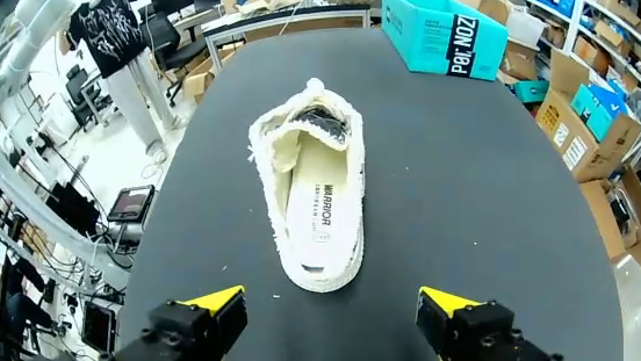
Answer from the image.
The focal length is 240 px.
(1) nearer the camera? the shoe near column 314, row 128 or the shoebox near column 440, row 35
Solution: The shoe is closer.
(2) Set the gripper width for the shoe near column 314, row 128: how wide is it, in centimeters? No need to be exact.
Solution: Looks like 8 cm.
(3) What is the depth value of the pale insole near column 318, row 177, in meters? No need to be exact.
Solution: Its depth is about 0.26 m.
